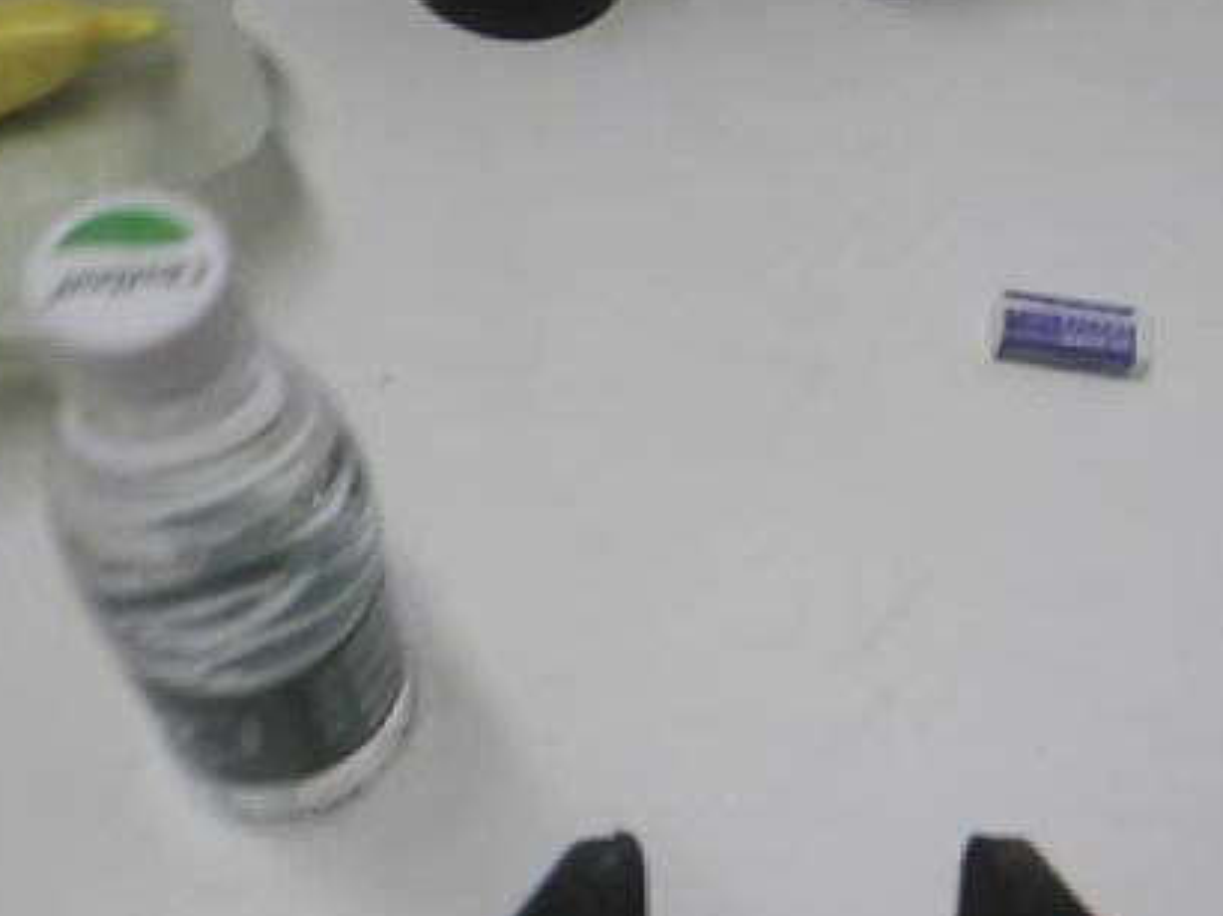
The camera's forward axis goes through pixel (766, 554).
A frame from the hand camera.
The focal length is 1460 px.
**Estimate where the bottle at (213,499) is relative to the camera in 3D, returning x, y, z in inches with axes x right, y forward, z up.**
[-3.7, 9.7, 0.3]

